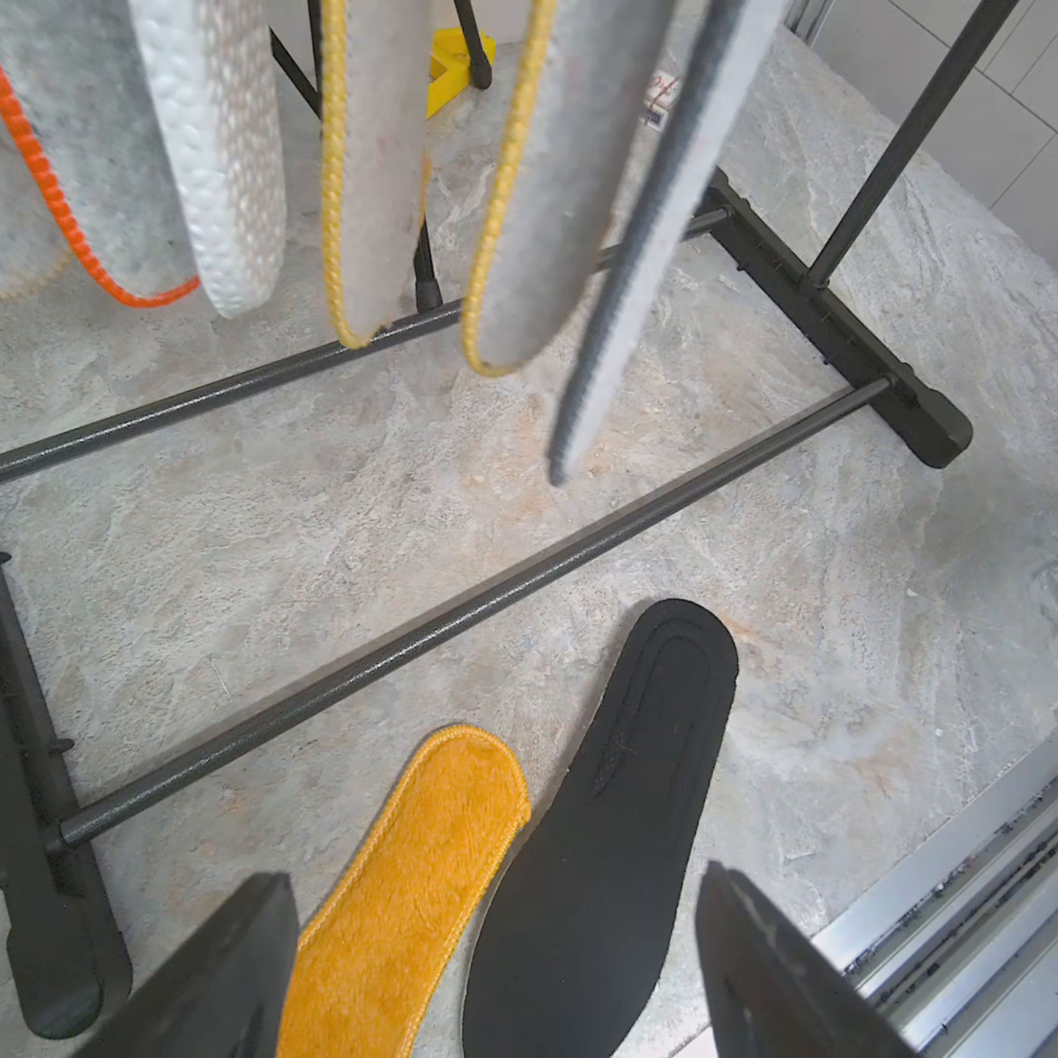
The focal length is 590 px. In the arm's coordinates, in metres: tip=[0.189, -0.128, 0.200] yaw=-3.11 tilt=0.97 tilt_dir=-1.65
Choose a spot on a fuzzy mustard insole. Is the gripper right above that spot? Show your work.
Fuzzy mustard insole: at (385, 931)
Where the gripper would land: (436, 890)
Offset right in the picture ≈ -0.021 m
Offset up in the picture ≈ -0.014 m
Picture right, in the arm's axes = (cos(yaw), sin(yaw)) = (cos(-3.11), sin(-3.11)) = (-1.000, -0.032)
Picture up, in the arm's axes = (-sin(yaw), cos(yaw)) = (0.032, -1.000)
Move = offset right × picture right + offset up × picture up = -0.021 × (-1.000, -0.032) + (-0.014) × (0.032, -1.000) = (0.021, 0.015) m
Target = tip + move = (0.189, -0.128) + (0.021, 0.015) = (0.210, -0.113) m
Length of the move = √(0.021² + 0.015²) = 0.026 m
Lined up (within 0.02 m)? 0.026 ≥ 0.02, so no
